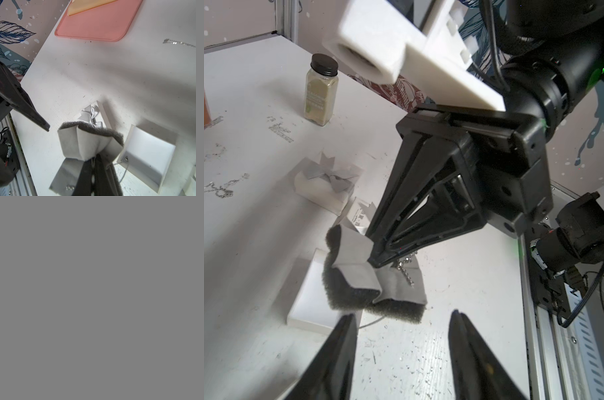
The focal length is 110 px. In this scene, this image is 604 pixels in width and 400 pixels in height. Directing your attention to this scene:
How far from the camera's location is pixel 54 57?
47.5 cm

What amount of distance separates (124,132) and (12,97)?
21.0 cm

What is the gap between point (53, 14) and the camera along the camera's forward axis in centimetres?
60.1

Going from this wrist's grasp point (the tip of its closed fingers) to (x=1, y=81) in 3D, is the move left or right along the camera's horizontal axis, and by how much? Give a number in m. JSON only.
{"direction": "left", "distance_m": 0.082}

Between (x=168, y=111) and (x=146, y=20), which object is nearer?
(x=168, y=111)

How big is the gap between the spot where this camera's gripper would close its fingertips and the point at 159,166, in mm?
162

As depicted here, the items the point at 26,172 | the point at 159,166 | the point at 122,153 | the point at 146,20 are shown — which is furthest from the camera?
the point at 26,172

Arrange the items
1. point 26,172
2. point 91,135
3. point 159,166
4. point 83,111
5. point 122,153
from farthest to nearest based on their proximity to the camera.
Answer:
1. point 26,172
2. point 83,111
3. point 122,153
4. point 159,166
5. point 91,135

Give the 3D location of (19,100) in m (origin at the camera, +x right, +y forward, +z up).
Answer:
(-0.070, 0.095, -0.002)

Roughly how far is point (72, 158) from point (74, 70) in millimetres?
321

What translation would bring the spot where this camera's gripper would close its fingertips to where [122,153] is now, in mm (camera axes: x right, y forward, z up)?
(53, 135, -57)

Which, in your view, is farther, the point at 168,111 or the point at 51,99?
the point at 51,99

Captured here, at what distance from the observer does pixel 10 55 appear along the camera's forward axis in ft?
1.777

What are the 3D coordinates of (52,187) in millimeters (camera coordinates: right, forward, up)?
(-40, 95, -72)

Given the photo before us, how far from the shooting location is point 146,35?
0.286 m

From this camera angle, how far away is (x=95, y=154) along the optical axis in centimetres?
8.7

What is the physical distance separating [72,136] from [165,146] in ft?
0.606

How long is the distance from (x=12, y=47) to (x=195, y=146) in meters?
0.754

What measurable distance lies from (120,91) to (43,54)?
0.456m

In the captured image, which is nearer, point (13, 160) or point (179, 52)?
point (179, 52)

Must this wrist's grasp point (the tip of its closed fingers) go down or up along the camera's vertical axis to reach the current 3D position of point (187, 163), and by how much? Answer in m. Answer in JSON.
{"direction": "down", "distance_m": 0.047}

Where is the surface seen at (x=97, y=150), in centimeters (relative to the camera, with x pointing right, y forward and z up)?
(0.0, 8.6, -3.8)

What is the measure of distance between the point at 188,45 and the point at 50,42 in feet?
1.772

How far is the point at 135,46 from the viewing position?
0.292m

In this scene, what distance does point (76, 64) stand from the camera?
386 mm

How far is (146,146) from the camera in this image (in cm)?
21.5

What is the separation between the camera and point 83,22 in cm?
43.8
